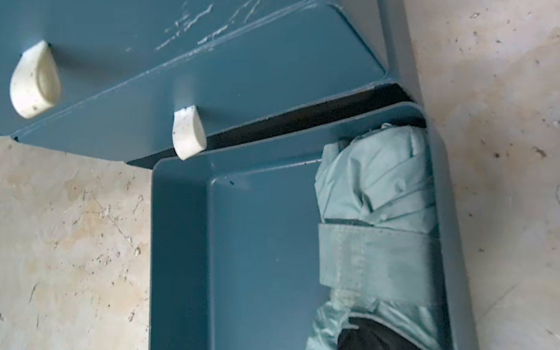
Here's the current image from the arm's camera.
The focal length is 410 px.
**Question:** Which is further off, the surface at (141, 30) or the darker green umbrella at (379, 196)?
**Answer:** the darker green umbrella at (379, 196)

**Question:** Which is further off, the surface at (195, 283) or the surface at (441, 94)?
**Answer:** the surface at (195, 283)

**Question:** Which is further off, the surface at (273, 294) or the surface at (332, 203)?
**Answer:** the surface at (273, 294)

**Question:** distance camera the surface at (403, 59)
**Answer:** 21.5cm

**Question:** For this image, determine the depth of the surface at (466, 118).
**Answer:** 24.2cm

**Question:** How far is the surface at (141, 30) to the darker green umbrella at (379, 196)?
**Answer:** 13.1cm

